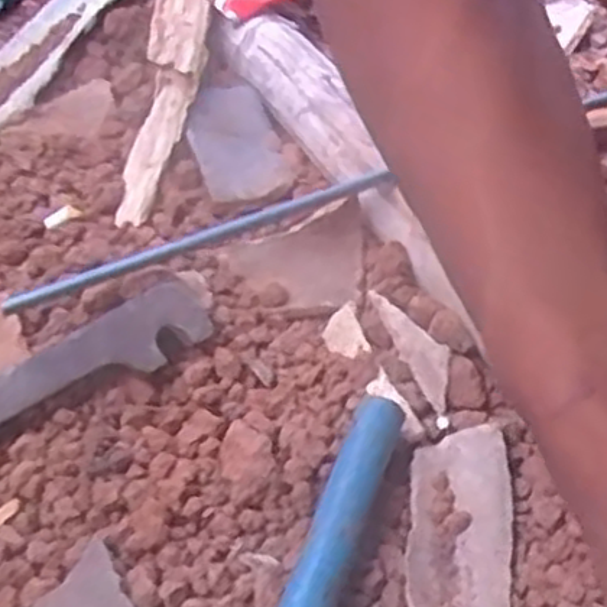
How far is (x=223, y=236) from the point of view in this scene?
466 mm

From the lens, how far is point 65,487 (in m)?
0.399

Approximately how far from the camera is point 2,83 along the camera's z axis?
60.9 centimetres

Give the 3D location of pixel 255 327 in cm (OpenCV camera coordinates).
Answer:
(-2.2, 1.1, 46.6)

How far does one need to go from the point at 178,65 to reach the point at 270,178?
0.097 m

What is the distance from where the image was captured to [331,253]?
0.485 m

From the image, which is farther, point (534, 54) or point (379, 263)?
point (379, 263)

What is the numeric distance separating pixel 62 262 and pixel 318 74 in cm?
18.4

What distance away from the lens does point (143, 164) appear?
535 millimetres

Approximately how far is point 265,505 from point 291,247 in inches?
5.87

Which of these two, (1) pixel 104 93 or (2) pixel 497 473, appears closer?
(2) pixel 497 473

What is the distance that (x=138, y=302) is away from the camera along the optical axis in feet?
1.449

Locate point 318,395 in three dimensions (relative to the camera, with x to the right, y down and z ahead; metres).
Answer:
(0.008, 0.040, 0.428)

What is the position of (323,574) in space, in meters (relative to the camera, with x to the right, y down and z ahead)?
(0.008, 0.096, 0.346)

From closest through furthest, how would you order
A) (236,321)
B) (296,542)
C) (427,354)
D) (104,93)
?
(296,542) → (427,354) → (236,321) → (104,93)

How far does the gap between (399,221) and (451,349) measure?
3.15 inches

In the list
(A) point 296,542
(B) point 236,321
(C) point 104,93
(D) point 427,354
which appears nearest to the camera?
(A) point 296,542

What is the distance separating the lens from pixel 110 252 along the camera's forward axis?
0.507 m

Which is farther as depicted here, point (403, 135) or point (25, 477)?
point (25, 477)

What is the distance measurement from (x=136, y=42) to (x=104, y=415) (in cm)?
30.1

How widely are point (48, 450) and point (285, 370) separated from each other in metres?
0.107

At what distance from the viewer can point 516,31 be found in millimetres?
331

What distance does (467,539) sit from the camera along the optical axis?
0.371 meters
